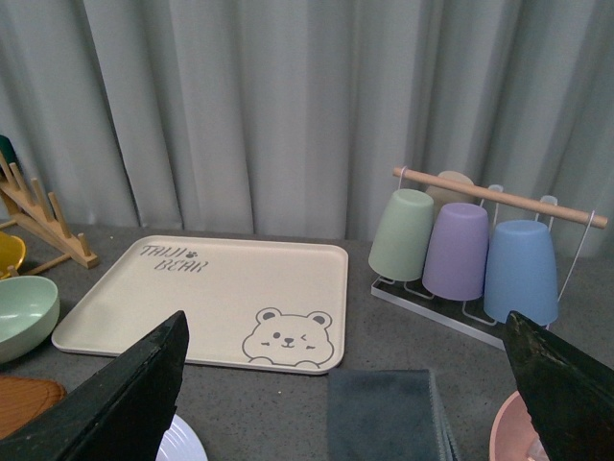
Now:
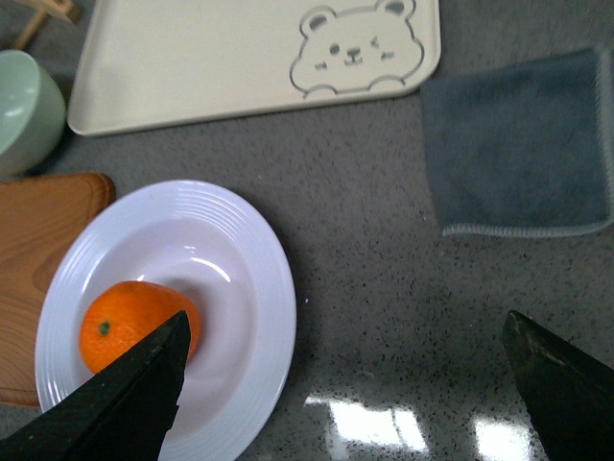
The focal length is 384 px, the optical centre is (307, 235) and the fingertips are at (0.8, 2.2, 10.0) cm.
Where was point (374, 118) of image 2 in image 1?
[295, 387]
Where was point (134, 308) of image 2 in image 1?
out of view
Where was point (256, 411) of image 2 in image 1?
out of view
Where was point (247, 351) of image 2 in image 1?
out of view
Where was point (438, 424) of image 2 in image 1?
out of view
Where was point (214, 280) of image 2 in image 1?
out of view
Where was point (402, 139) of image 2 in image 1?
[313, 405]
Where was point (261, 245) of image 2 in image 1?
out of view
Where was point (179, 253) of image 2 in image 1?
out of view
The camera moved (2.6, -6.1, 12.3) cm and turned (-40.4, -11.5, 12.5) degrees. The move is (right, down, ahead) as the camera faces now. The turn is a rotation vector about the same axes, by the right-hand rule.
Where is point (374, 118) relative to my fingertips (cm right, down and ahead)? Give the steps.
Same point in image 1: (295, 387)
Lens distortion: small, but the parallax is too slight for a reliable depth
Depth ≈ 30.2 cm
Right of the camera = (x − centre x) × depth ÷ focal length = (374 − 307) × 30.2 ÷ 384 = 5.3 cm
Down from the camera = (y − centre y) × depth ÷ focal length = (118 − 235) × 30.2 ÷ 384 = -9.2 cm
From the fingertips = (right, down, depth) − fingertips = (5.3, -9.2, 30.2) − (0.8, 2.2, 10.0) = (4.5, -11.4, 20.2) cm
Between the fingers? no
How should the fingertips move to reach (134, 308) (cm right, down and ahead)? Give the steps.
Same point in image 1: out of view, so can't triangulate
Depth ≈ 23.8 cm
Right of the camera = (x − centre x) × depth ÷ focal length = (134 − 307) × 23.8 ÷ 384 = -10.7 cm
Down from the camera = (y − centre y) × depth ÷ focal length = (308 − 235) × 23.8 ÷ 384 = 4.5 cm
From the fingertips = (right, down, depth) − fingertips = (-10.7, 4.5, 23.8) − (0.8, 2.2, 10.0) = (-11.5, 2.3, 13.8) cm
Between the fingers? no
